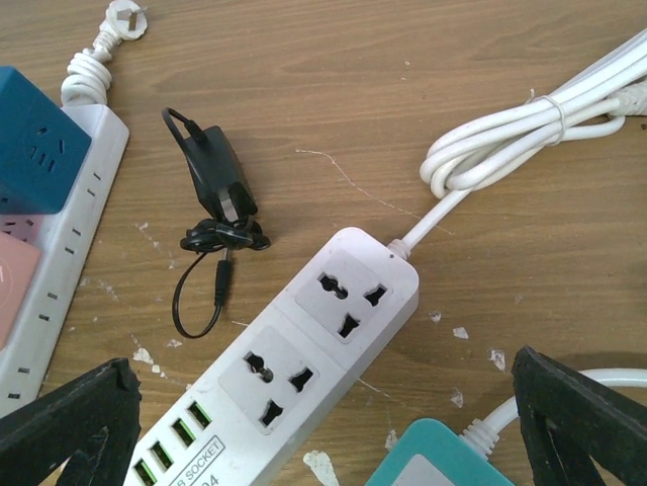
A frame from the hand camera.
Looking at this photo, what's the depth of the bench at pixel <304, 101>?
28.2 cm
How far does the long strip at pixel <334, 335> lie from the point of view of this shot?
17.5 cm
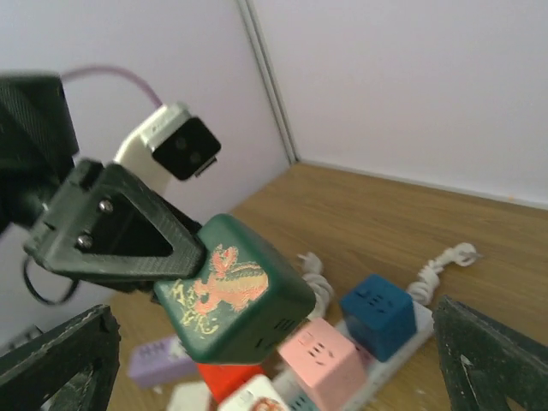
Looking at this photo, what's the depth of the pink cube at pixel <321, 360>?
32.3 cm
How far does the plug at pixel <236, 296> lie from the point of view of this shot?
14.9 cm
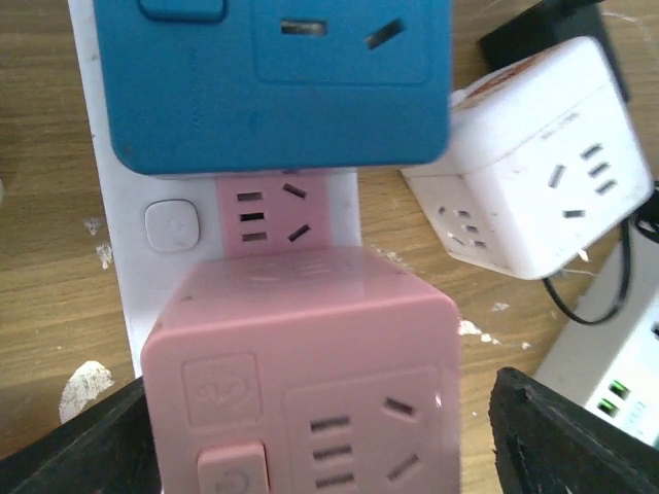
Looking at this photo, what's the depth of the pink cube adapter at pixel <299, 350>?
7.3 cm
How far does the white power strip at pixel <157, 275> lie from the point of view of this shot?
12.2 cm
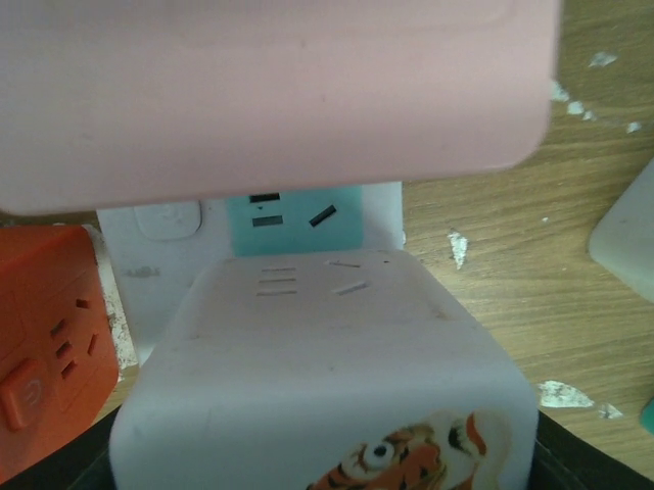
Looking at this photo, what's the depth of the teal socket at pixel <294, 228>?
10.4 cm
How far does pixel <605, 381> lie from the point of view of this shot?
16.9 cm
